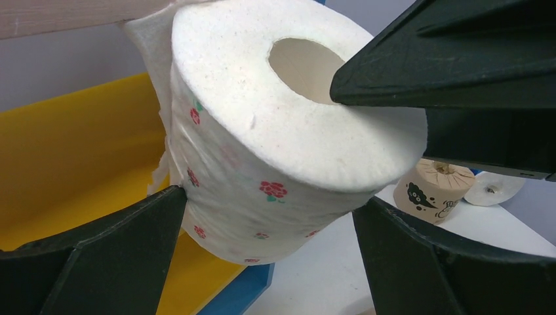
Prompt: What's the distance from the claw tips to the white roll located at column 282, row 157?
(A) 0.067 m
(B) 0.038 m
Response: A

